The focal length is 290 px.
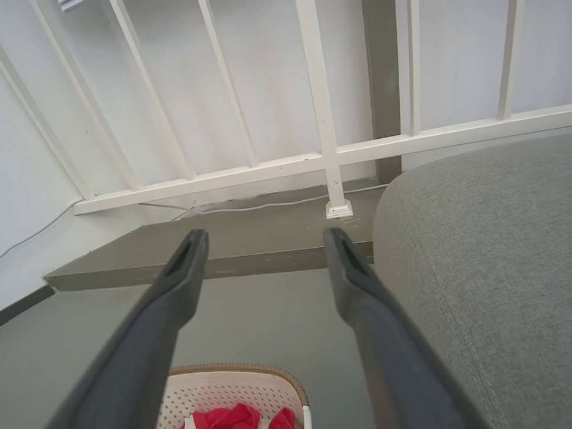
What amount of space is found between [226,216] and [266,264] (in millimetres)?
290

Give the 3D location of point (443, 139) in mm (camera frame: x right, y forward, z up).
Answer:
(365, 714, 176)

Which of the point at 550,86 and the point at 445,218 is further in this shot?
the point at 550,86

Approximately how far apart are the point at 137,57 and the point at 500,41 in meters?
0.91

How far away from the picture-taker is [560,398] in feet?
0.59

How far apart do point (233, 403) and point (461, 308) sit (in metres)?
0.40

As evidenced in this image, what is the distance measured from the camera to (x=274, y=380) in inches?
17.13

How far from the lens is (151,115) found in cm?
98.4

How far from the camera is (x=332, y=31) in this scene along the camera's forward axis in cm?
83.3

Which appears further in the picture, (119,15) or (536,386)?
(119,15)

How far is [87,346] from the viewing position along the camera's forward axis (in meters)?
0.73

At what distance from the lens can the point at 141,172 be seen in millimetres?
1101

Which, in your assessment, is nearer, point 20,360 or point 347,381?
point 347,381

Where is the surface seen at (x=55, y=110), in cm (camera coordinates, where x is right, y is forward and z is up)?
(-69.9, 80.4, 31.7)

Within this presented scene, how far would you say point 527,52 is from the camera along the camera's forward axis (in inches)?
30.97

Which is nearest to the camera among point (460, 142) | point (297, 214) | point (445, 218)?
point (445, 218)

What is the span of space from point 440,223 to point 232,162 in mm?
832

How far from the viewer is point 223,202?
43.39 inches

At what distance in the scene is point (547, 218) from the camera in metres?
0.28

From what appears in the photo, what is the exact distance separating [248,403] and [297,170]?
1.761 feet

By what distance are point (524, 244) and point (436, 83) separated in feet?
2.43

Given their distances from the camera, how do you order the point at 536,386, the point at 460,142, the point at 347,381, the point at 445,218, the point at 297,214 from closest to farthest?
the point at 536,386 → the point at 445,218 → the point at 347,381 → the point at 460,142 → the point at 297,214

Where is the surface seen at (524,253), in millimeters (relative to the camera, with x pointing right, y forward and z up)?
(204, 265, -33)
